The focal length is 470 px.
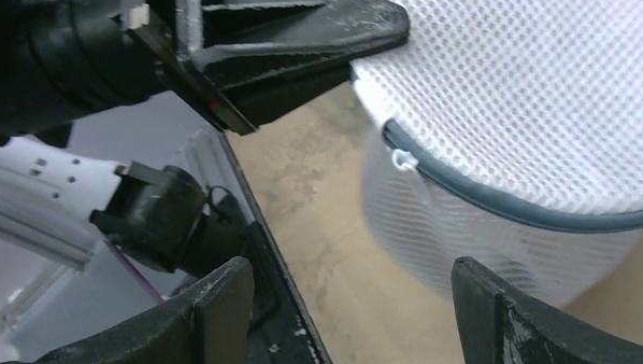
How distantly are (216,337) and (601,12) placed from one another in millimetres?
187

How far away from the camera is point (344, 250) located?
0.437 m

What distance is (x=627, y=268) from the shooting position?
27.5 centimetres

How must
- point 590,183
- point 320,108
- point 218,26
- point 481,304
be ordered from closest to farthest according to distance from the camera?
1. point 481,304
2. point 590,183
3. point 218,26
4. point 320,108

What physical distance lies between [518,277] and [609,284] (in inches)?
5.05

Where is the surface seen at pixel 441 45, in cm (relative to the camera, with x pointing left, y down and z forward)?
(-4.7, -5.3, 18.3)

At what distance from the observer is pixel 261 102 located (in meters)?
0.208

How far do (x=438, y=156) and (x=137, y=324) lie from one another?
109 millimetres

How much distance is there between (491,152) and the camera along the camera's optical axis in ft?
0.528

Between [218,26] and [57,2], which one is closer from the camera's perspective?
[218,26]

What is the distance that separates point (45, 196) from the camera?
422 mm

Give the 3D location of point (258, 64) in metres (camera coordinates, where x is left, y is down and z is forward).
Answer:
(0.024, -0.045, 0.185)

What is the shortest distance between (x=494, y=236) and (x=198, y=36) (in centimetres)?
13.8

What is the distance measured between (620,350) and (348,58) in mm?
143

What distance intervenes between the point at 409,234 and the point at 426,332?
0.474 feet

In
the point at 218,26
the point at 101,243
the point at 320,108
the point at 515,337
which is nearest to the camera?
the point at 515,337

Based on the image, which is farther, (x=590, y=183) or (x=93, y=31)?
(x=93, y=31)

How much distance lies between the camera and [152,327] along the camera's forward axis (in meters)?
0.089

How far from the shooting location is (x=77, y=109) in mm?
234

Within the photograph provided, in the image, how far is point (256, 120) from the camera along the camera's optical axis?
8.66 inches

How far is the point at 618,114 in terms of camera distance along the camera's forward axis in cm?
16.3

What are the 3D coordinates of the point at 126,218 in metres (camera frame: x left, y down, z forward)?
(0.168, 0.032, 0.415)

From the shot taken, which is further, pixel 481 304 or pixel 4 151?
pixel 4 151
